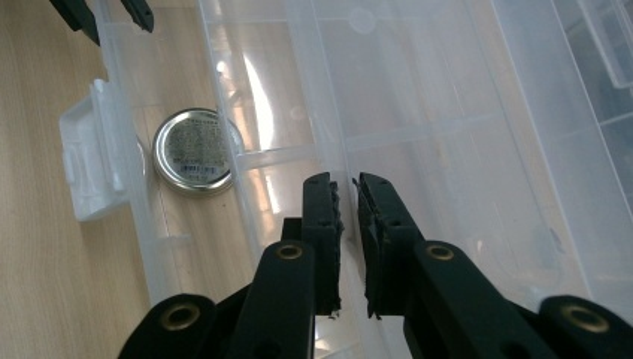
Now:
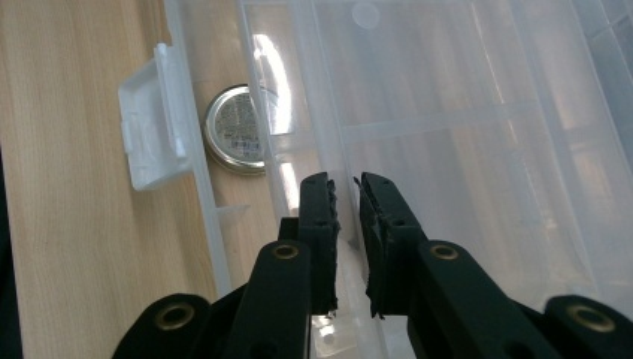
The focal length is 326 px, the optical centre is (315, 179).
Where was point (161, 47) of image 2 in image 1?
[98, 82]
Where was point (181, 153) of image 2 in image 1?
[118, 186]
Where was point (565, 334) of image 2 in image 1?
on the gripper
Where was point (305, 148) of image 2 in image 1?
[243, 176]
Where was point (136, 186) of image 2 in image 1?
[79, 216]
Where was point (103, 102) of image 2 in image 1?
[49, 129]
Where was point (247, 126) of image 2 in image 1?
[196, 149]
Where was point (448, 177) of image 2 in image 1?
hidden
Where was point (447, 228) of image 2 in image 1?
hidden
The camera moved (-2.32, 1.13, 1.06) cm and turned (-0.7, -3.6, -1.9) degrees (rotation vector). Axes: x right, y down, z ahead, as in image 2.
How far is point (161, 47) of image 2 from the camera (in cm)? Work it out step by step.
Match in image 1: (98, 82)
Lens distortion: small
With the camera's turn undone = (98, 82) rotated by (0.7, 3.6, 1.9) degrees = (129, 75)
Parallax in x = 129 - 161 = -32 px
Pixels from centre = 129 - 315 = -186 px
Depth = (focal length * move right - pixels from centre * move ahead) / parallax = (326 * (-2.32) - (-186) * 1.06) / (-32) = (-756.32 - (-197.16)) / (-32) = -559.16 / (-32) = 17.5 cm
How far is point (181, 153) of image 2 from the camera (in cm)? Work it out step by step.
Match in image 1: (118, 186)
Lens distortion: small
With the camera's turn undone = (118, 186) rotated by (0.7, 3.6, 1.9) degrees = (145, 176)
Parallax in x = 145 - 181 = -36 px
Pixels from centre = 145 - 315 = -170 px
Depth = (focal length * move right - pixels from centre * move ahead) / parallax = (326 * (-2.32) - (-170) * 1.06) / (-36) = (-756.32 - (-180.2)) / (-36) = -576.12 / (-36) = 16.0 cm
